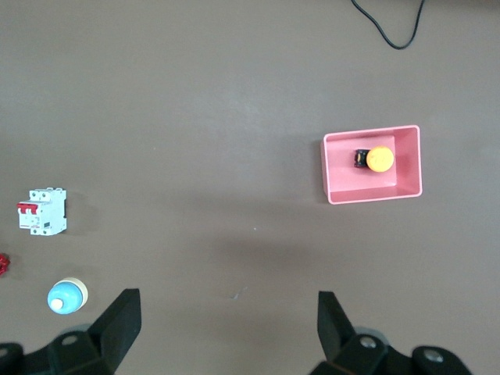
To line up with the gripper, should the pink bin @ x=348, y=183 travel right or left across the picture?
Left.
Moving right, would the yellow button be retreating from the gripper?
Yes.
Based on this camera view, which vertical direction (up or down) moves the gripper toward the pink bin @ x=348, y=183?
Up.
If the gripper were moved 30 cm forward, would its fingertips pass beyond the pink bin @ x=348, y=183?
No.
